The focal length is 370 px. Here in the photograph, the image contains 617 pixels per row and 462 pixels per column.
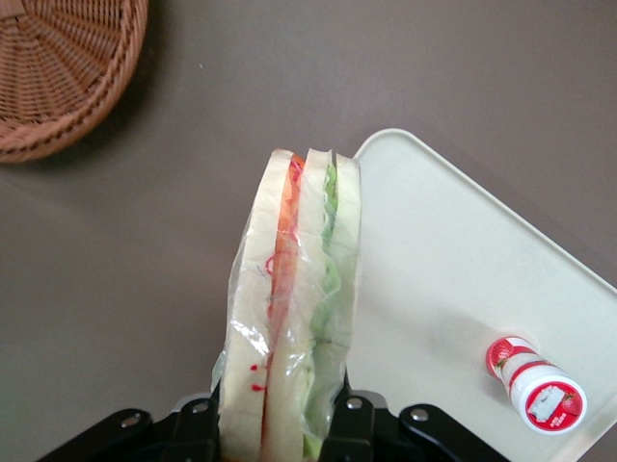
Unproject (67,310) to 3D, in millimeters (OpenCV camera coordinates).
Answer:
(-270, 82, 411)

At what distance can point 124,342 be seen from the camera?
412mm

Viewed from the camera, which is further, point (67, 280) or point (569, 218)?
point (67, 280)

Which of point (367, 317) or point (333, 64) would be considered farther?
point (367, 317)

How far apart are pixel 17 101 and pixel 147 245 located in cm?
18.3

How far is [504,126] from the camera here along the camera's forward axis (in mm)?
351

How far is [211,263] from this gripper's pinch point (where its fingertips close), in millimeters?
247

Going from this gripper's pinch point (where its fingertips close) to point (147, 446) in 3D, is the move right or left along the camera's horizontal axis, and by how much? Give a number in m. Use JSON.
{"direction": "left", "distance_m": 0.033}

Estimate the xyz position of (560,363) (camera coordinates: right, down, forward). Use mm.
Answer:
(255, 130, 381)

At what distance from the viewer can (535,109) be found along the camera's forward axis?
346mm

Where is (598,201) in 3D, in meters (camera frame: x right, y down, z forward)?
(0.275, -0.034, 0.356)

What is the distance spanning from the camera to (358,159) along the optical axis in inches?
14.08

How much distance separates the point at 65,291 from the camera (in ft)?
1.338

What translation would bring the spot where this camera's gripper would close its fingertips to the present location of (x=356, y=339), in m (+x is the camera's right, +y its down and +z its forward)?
(0.059, 0.055, 0.228)

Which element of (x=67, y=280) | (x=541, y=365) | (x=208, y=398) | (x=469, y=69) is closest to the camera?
(x=208, y=398)

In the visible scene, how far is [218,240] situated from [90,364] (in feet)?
0.693

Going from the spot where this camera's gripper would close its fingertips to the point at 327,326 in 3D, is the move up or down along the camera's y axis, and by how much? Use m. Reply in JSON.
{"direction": "up", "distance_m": 0.022}

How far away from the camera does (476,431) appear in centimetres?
39.9

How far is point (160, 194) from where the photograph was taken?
0.382 meters

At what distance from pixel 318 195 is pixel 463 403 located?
355 mm

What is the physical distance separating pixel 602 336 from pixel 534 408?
0.444 feet

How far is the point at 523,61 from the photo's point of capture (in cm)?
34.1

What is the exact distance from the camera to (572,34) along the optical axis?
33.5cm

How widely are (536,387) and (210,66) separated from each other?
0.405 metres

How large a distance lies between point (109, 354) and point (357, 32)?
42.6 cm

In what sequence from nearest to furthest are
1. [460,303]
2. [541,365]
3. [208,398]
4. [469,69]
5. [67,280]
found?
1. [208,398]
2. [541,365]
3. [469,69]
4. [460,303]
5. [67,280]

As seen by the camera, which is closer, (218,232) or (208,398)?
(208,398)
